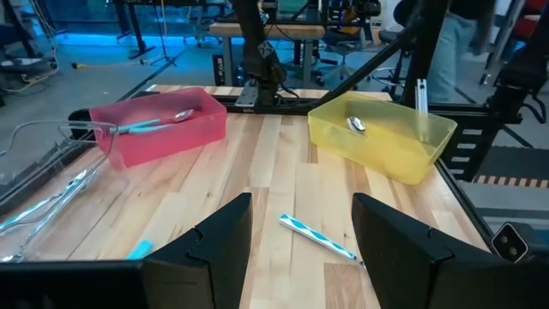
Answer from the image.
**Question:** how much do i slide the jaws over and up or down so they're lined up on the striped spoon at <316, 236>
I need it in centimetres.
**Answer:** Translate 4.3 cm right and 18.1 cm down.

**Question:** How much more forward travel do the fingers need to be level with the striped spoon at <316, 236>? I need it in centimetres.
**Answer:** 23.1 cm or so.

